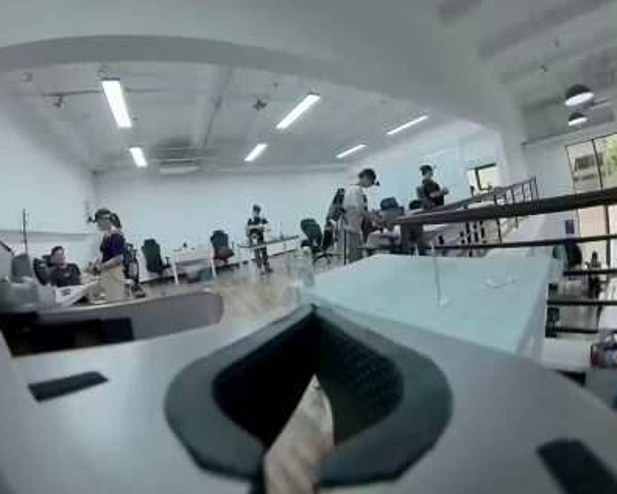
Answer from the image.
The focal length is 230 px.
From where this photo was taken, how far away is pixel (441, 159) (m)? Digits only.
4.95

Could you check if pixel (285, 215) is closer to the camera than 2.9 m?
No

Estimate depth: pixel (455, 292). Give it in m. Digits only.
0.85

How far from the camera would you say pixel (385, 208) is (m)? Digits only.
4.00

